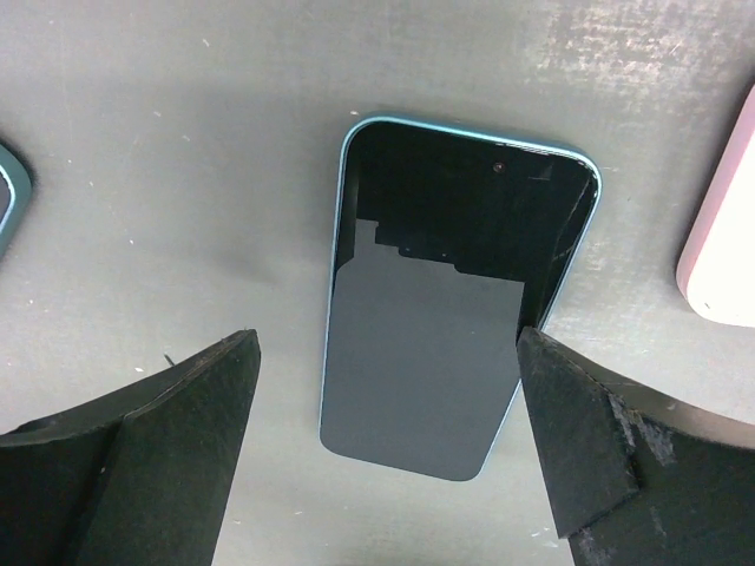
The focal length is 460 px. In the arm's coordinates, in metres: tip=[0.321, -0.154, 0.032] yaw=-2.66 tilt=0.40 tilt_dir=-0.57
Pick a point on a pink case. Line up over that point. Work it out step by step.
Pink case: pixel (716, 264)
Going straight down, the gripper lands at: (393, 322)
Offset right in the picture ≈ 0.093 m
Offset up in the picture ≈ 0.031 m
Picture right, in the arm's axes = (cos(yaw), sin(yaw)) = (cos(-2.66), sin(-2.66)) = (-0.886, -0.463)
Picture up, in the arm's axes = (-sin(yaw), cos(yaw)) = (0.463, -0.886)
Move = offset right × picture right + offset up × picture up = 0.093 × (-0.886, -0.463) + 0.031 × (0.463, -0.886) = (-0.068, -0.071) m
New position = tip + move = (0.321, -0.154) + (-0.068, -0.071) = (0.253, -0.225) m
Distance to move = √((-0.068)² + (-0.071)²) = 0.098 m
Lined up already (within 0.02 m)? 0.098 ≥ 0.02, so no
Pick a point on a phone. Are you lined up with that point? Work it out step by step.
Phone: pixel (460, 226)
Going straight down, the gripper lands at: (393, 322)
Offset right in the picture ≈ 0.020 m
Offset up in the picture ≈ 0.038 m
Picture right, in the arm's axes = (cos(yaw), sin(yaw)) = (cos(-2.66), sin(-2.66)) = (-0.886, -0.463)
Picture up, in the arm's axes = (-sin(yaw), cos(yaw)) = (0.463, -0.886)
Move = offset right × picture right + offset up × picture up = 0.020 × (-0.886, -0.463) + 0.038 × (0.463, -0.886) = (0.000, -0.043) m
New position = tip + move = (0.321, -0.154) + (0.000, -0.043) = (0.321, -0.197) m
Distance to move = √(0.000² + (-0.043)²) = 0.043 m
Lined up (within 0.02 m)? 0.043 ≥ 0.02, so no
